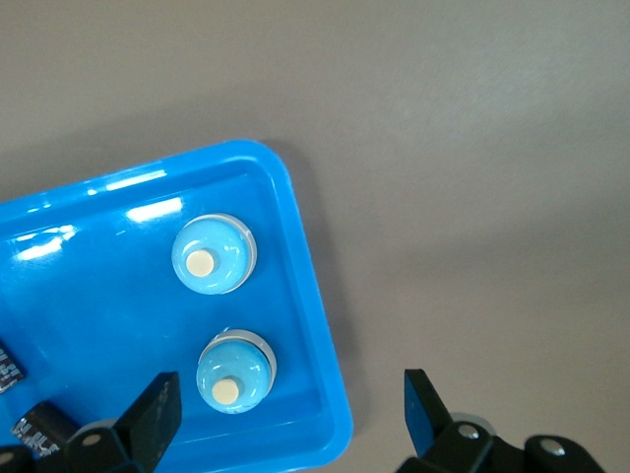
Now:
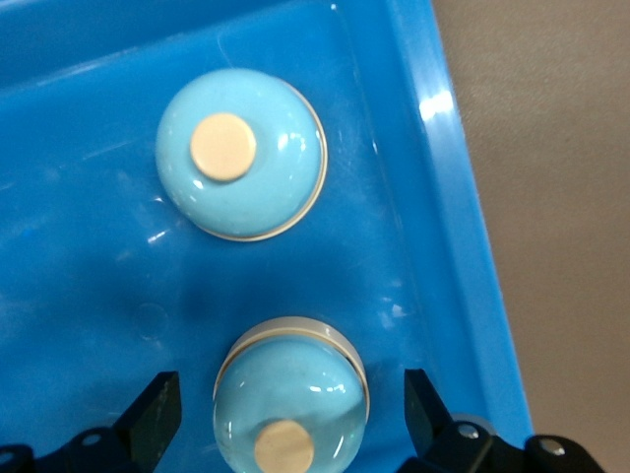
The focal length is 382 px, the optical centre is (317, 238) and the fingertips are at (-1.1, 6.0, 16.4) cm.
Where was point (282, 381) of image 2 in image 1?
[227, 361]
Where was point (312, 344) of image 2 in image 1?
[243, 344]
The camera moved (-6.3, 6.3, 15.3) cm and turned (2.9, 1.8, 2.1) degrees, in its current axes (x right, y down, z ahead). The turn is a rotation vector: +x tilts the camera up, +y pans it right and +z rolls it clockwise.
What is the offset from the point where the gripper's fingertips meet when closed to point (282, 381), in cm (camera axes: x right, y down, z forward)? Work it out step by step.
Match in image 1: (227, 361)
Lens distortion: small
Corrected for the turn = (227, 361) rotated by (-2.9, -1.8, -2.1) degrees = (218, 387)
Parallax in x = 218 - 282 = -64 px
Pixels from centre = 218 - 317 = -99 px
Depth = (focal length * move right - pixels from centre * move ahead) / parallax = (382 * (-6.3) - (-99) * 15.3) / (-64) = (-2406.6 - (-1514.7)) / (-64) = -891.9 / (-64) = 13.9 cm
Right of the camera = (x - centre x) * depth / focal length = (282 - 317) * 13.9 / 382 = -1.3 cm
Down from the camera = (y - centre y) * depth / focal length = (381 - 238) * 13.9 / 382 = 5.2 cm
Offset = (right, down, depth) - fingertips = (-1.3, 5.2, 13.9) - (-1.1, 6.0, 16.4) = (-0.2, -0.8, -2.5) cm
Between the fingers? yes
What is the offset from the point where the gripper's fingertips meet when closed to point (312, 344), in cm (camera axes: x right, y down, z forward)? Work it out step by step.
Match in image 1: (243, 344)
Lens distortion: small
Corrected for the turn = (243, 344) rotated by (-2.9, -1.8, -2.1) degrees = (234, 369)
Parallax in x = 234 - 312 = -78 px
Pixels from centre = 234 - 317 = -83 px
Depth = (focal length * move right - pixels from centre * move ahead) / parallax = (382 * (-6.3) - (-83) * 15.3) / (-78) = (-2406.6 - (-1269.9)) / (-78) = -1136.7 / (-78) = 14.6 cm
Right of the camera = (x - centre x) * depth / focal length = (312 - 317) * 14.6 / 382 = -0.2 cm
Down from the camera = (y - centre y) * depth / focal length = (344 - 238) * 14.6 / 382 = 4.1 cm
Offset = (right, down, depth) - fingertips = (-0.2, 4.1, 14.6) - (-1.1, 6.0, 16.4) = (0.9, -1.9, -1.8) cm
Between the fingers? no
